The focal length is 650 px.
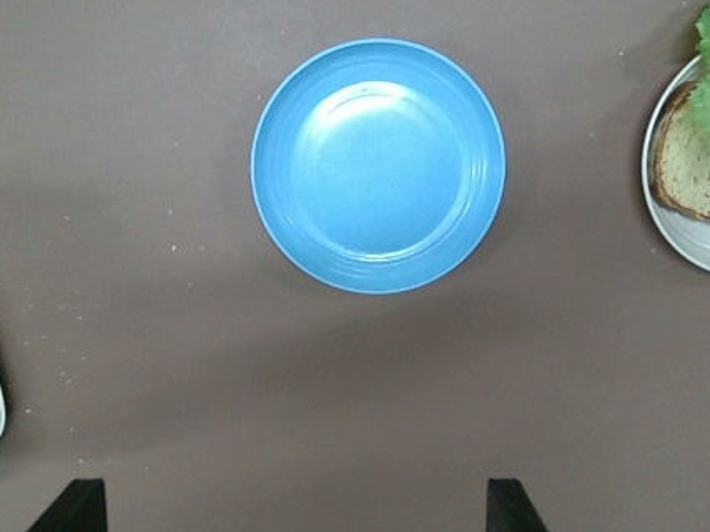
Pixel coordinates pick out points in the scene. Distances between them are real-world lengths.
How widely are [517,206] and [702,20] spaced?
19.5 cm

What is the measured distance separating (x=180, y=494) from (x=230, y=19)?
413mm

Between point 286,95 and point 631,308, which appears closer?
point 286,95

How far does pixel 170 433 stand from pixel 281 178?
0.812 ft

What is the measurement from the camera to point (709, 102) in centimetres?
47.9

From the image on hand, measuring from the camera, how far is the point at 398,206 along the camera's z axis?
0.52 m

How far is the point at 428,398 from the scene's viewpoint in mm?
568

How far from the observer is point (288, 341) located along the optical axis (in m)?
0.55

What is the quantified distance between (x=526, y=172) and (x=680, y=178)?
119mm

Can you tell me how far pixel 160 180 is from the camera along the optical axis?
520mm

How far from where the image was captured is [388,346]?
557 mm

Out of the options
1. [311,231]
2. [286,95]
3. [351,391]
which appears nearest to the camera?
[286,95]

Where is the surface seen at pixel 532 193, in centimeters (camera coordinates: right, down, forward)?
(14.6, -6.0, 53.3)

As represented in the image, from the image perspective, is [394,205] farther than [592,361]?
No

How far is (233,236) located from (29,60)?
0.697 feet

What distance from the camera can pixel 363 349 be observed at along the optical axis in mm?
557

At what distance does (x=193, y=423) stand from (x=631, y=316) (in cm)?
39.0

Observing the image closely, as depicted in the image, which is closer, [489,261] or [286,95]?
[286,95]

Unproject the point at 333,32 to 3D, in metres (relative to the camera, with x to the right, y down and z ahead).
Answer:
(-0.017, -0.184, 0.500)

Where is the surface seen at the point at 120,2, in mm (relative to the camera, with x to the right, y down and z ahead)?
(-183, -205, 490)

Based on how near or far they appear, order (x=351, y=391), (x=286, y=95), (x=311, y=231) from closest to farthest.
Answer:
(x=286, y=95), (x=311, y=231), (x=351, y=391)

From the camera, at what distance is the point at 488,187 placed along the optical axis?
1.681 ft

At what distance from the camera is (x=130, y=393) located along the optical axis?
0.56m
